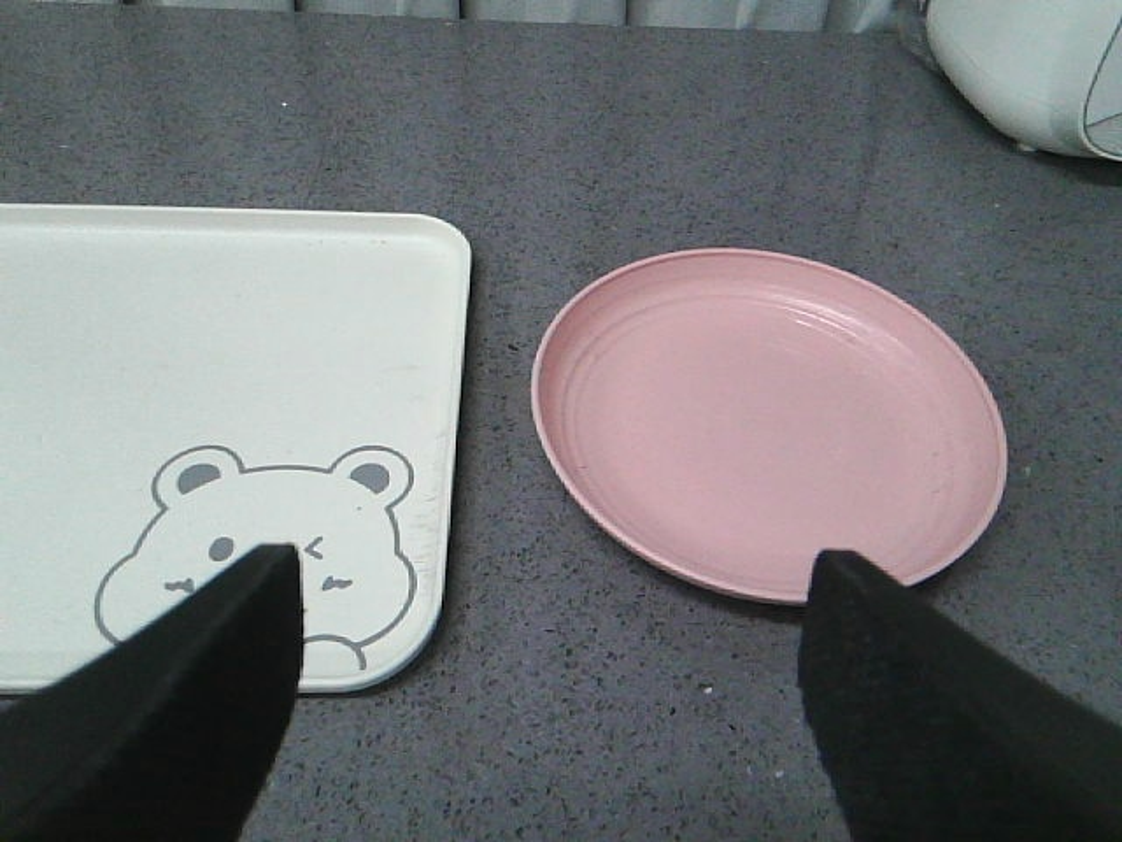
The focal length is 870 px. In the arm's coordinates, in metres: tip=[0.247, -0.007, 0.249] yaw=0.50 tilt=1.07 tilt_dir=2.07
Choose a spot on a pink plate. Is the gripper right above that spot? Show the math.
Pink plate: pixel (774, 421)
Spot straight below the gripper: below the picture
Gap right in the picture ≈ 0.101 m
Gap up in the picture ≈ 0.187 m
Picture right, in the arm's axes = (cos(yaw), sin(yaw)) = (cos(0.50), sin(0.50)) = (0.878, 0.479)
Picture up, in the arm's axes = (-sin(yaw), cos(yaw)) = (-0.479, 0.878)
Move = gap right * picture right + gap up * picture up = 0.101 * (0.878, 0.479) + 0.187 * (-0.479, 0.878) = (-0.001, 0.213) m
Target = tip + move = (0.247, -0.007) + (-0.001, 0.213) = (0.246, 0.206) m
Distance to move = sqrt((-0.001)^2 + 0.213^2) = 0.213 m
Lined up (within 0.02 m)? 0.213 >= 0.02, so no
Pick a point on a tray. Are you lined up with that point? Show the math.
Tray: pixel (211, 334)
Spot straight below the gripper: below the picture
Gap right in the picture ≈ -0.162 m
Gap up in the picture ≈ 0.235 m
Picture right, in the arm's axes = (cos(yaw), sin(yaw)) = (cos(0.50), sin(0.50)) = (0.878, 0.479)
Picture up, in the arm's axes = (-sin(yaw), cos(yaw)) = (-0.479, 0.878)
Move = gap right * picture right + gap up * picture up = -0.162 * (0.878, 0.479) + 0.235 * (-0.479, 0.878) = (-0.255, 0.129) m
Target = tip + move = (0.247, -0.007) + (-0.255, 0.129) = (-0.008, 0.122) m
Distance to move = sqrt((-0.255)^2 + 0.129^2) = 0.286 m
Lined up (within 0.02 m)? 0.286 >= 0.02, so no
